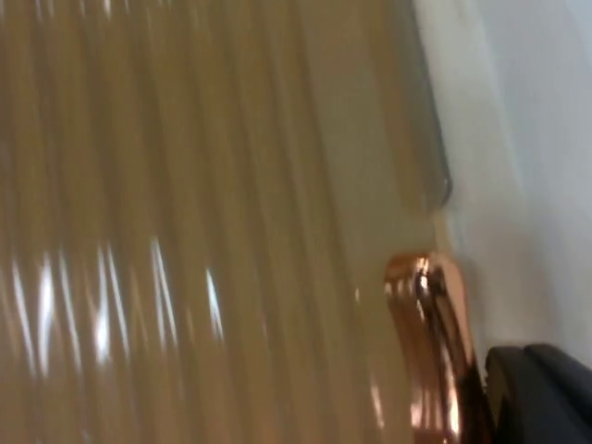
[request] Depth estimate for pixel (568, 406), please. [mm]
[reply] 114 mm
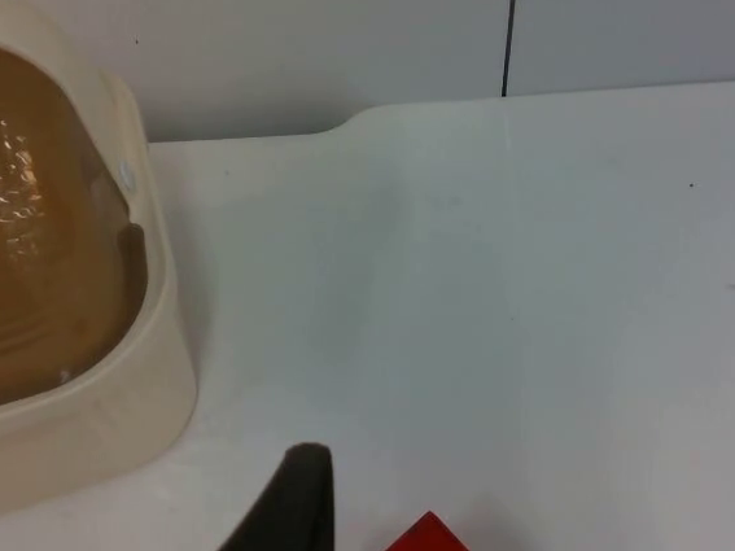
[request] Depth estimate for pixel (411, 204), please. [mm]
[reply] 614 mm
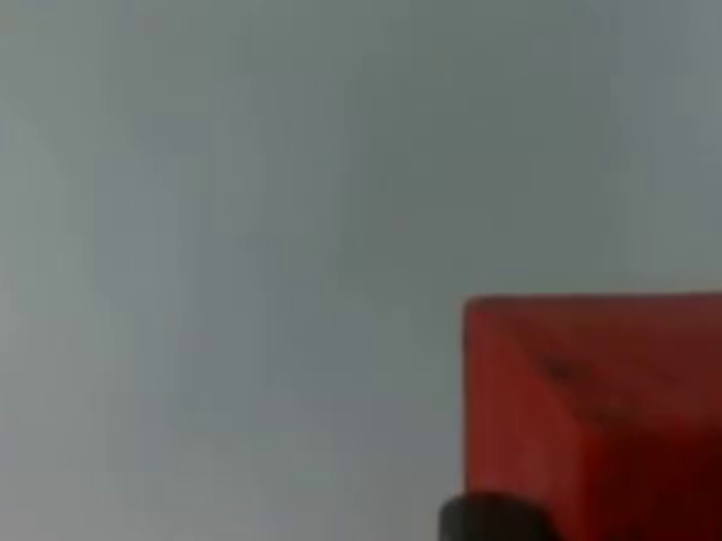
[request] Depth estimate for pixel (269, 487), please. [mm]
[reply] 255 mm
